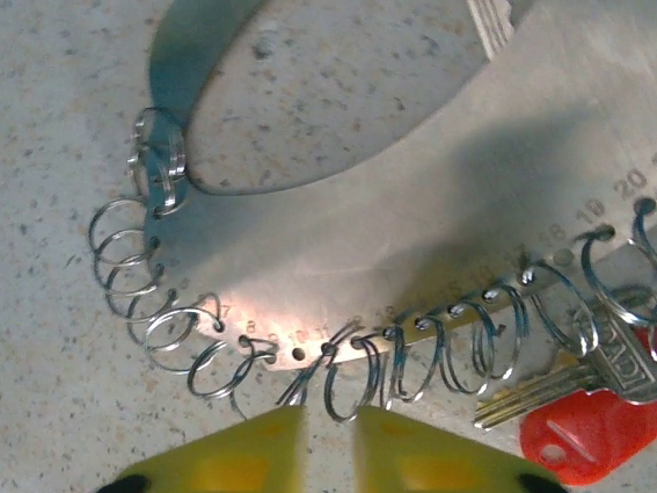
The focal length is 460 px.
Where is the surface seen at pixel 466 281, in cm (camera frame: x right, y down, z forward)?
(3.6, 0.9, 11.8)

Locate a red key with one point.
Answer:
[599,434]

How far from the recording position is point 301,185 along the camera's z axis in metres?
0.129

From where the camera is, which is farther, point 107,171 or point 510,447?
point 107,171

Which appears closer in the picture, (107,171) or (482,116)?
(482,116)

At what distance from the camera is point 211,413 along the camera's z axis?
0.151m

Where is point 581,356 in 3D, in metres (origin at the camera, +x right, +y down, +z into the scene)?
(0.061, 0.027, 0.110)

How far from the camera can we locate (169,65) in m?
0.138

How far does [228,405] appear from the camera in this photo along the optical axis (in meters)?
0.149

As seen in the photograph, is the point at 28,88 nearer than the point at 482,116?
No

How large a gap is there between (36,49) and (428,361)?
0.165m

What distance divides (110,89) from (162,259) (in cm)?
5.7

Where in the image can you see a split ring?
[350, 376]

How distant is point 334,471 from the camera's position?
0.139m

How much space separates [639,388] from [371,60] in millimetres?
103

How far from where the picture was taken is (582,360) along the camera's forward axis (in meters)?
0.109

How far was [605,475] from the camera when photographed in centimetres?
11.1

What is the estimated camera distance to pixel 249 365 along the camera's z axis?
0.132m

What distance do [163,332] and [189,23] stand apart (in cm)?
9.8

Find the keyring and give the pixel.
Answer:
[437,208]
